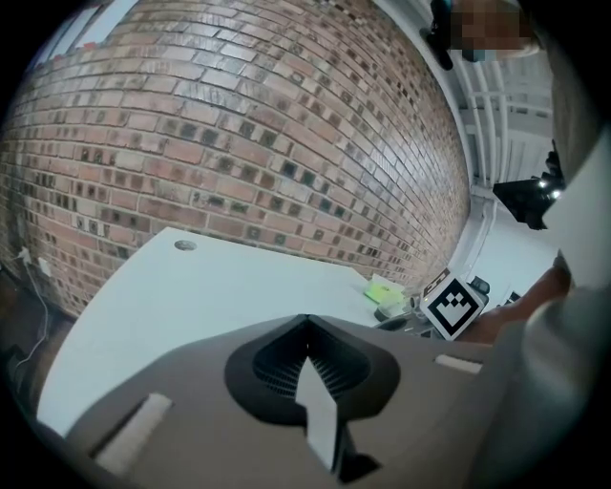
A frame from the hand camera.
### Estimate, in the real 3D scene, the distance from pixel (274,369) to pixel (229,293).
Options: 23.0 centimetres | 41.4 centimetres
23.0 centimetres

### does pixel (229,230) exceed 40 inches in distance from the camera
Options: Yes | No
No

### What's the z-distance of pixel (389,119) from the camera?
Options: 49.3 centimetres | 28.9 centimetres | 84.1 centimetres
49.3 centimetres

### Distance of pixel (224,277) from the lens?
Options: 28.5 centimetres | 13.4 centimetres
28.5 centimetres

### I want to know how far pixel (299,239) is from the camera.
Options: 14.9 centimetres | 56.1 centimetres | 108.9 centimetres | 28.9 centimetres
56.1 centimetres

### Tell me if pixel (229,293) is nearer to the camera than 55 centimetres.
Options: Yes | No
Yes

